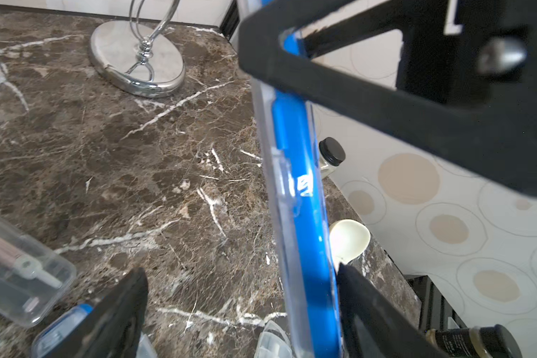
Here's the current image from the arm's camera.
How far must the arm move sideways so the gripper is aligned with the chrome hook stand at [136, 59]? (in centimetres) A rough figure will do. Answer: Left 16 cm
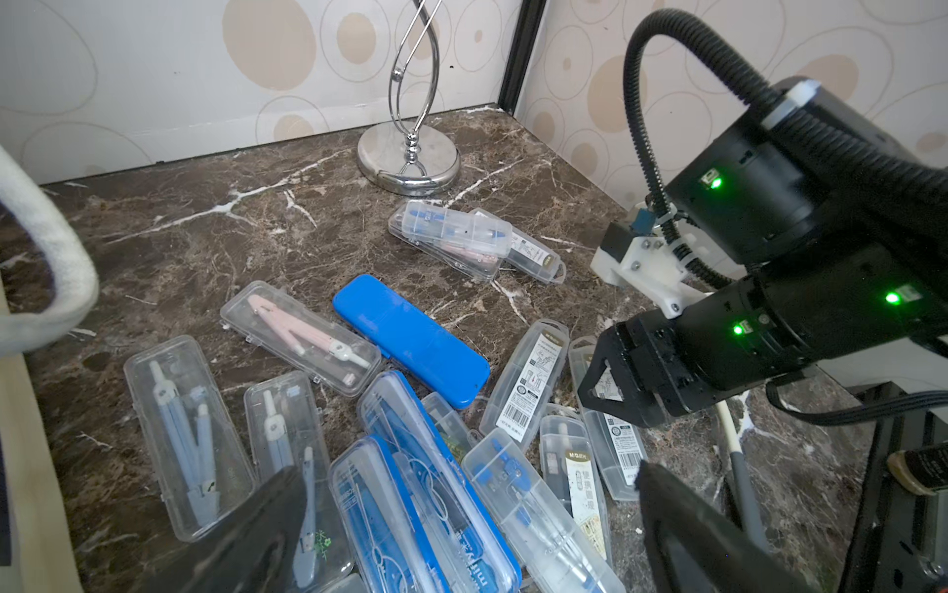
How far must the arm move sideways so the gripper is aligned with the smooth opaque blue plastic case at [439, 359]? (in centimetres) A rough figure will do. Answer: Left 3 cm
